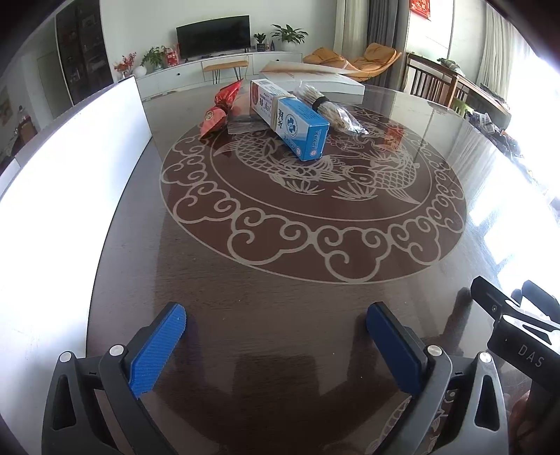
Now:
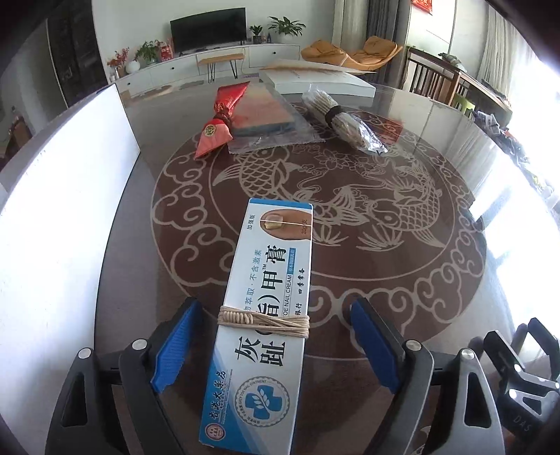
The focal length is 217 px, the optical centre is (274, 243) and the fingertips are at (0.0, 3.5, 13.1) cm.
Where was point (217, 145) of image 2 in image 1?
[217, 126]
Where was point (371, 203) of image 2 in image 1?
[348, 168]
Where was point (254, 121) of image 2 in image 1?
[250, 110]
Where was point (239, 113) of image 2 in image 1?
[238, 104]
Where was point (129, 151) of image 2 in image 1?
[142, 134]
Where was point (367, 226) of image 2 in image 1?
[343, 182]
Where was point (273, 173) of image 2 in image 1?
[264, 147]
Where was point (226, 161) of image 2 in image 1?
[225, 139]
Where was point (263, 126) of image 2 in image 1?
[257, 113]
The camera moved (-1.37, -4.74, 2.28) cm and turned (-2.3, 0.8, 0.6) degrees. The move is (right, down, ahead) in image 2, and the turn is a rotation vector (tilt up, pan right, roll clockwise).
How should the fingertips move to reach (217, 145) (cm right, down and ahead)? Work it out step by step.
In image 1: (217, 126)
Lens distortion: too large to triangulate
Estimated depth ≈ 18.8 cm
Right of the camera ≈ -5.4 cm
Down from the camera ≈ -9.5 cm
Offset = (right, down, depth) - fingertips = (-5.4, -9.5, 18.8) - (0.0, 3.5, 13.1) = (-5.4, -13.0, 5.7) cm
If I closed now, would that point be between the fingertips? no
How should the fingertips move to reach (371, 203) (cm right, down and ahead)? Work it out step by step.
In image 1: (348, 168)
Lens distortion: too large to triangulate
Estimated depth ≈ 16.5 cm
Right of the camera ≈ 8.1 cm
Down from the camera ≈ -3.3 cm
Offset = (right, down, depth) - fingertips = (8.1, -3.3, 16.5) - (0.0, 3.5, 13.1) = (8.1, -6.8, 3.4) cm
If I closed now, would that point be between the fingertips? no
